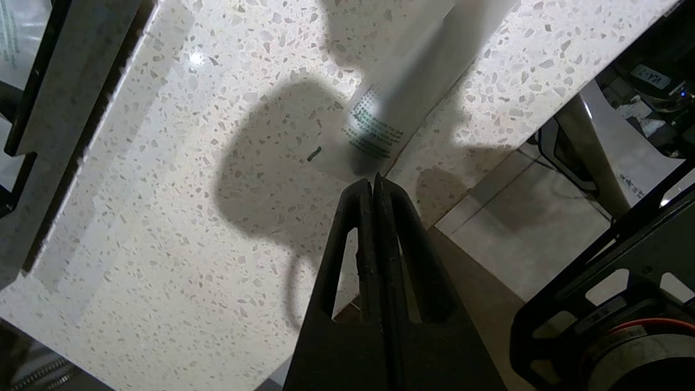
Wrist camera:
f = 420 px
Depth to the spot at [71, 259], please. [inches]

10.6 in or so.

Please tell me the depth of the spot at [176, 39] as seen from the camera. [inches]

Somewhere near 8.1 in.

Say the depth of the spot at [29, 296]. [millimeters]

Roughly 286 mm.

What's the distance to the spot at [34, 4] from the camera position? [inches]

6.8 in from the camera.

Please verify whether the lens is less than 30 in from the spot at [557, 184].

no

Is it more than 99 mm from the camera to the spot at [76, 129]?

yes

